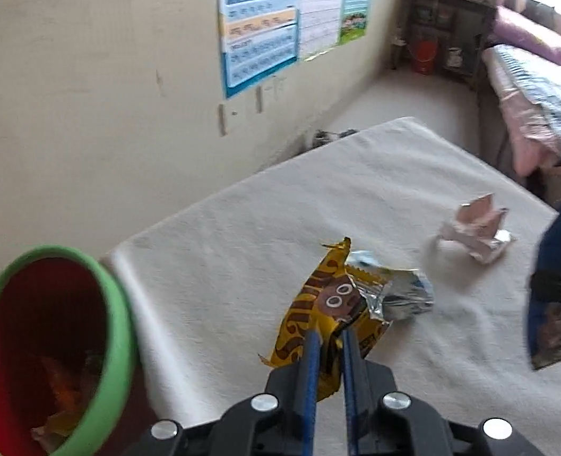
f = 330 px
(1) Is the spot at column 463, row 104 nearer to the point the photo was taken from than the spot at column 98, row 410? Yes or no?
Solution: no
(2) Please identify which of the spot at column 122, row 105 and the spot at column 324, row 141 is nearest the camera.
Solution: It's the spot at column 122, row 105.
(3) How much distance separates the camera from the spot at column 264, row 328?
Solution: The spot at column 264, row 328 sits about 26.3 centimetres away.
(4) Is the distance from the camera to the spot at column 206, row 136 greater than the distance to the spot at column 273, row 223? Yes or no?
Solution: yes
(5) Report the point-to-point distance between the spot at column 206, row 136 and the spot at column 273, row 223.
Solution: The distance is about 47.2 centimetres.
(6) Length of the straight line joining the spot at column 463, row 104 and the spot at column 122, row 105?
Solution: 192.6 centimetres
